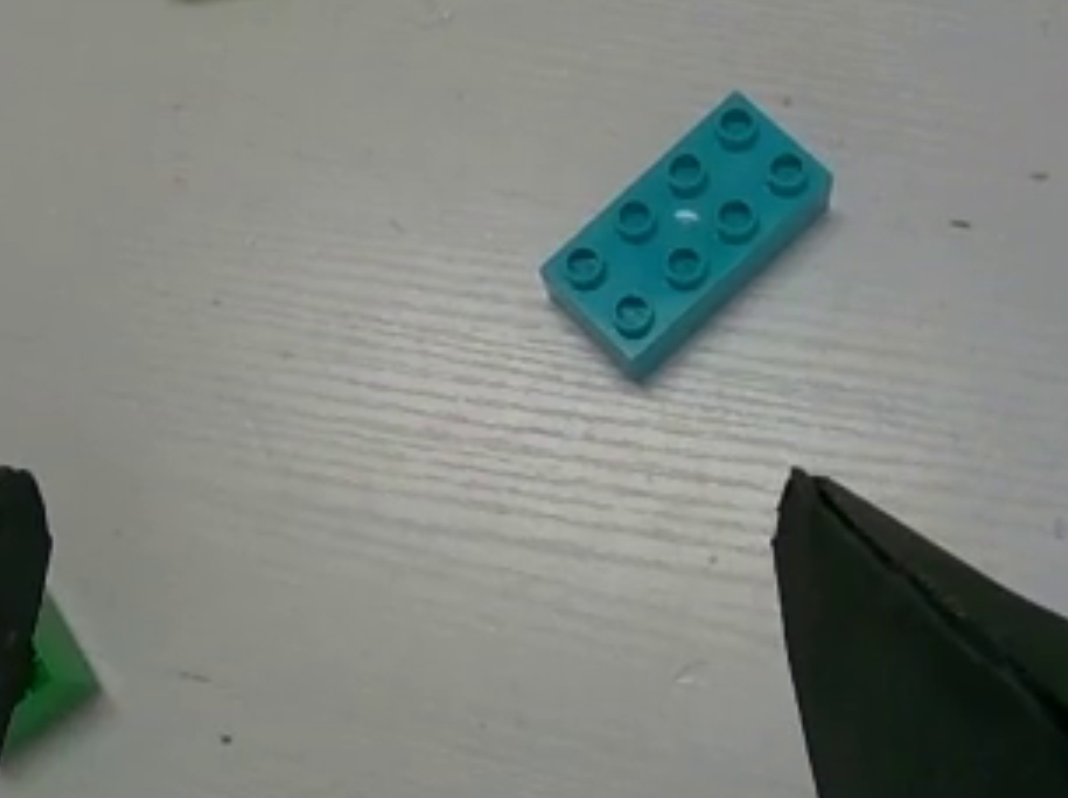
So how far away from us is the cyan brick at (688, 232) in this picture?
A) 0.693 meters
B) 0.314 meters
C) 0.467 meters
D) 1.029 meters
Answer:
B)
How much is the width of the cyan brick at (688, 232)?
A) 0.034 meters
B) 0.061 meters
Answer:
A)
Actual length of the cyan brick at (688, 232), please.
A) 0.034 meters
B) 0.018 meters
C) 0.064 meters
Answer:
C)
